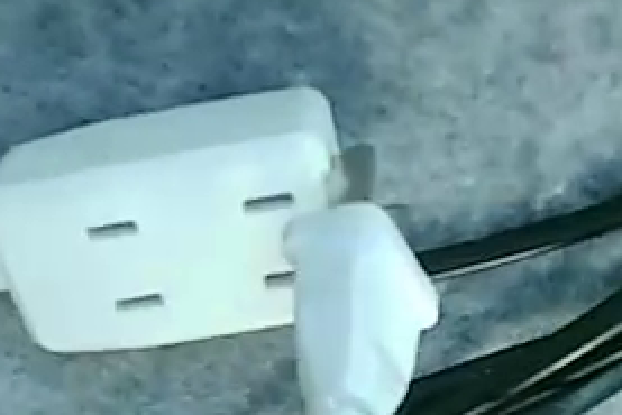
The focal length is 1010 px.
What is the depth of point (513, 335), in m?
0.177
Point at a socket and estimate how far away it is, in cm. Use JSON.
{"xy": [158, 220], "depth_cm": 14.2}
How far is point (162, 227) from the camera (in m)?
0.142
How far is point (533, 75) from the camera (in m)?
0.151
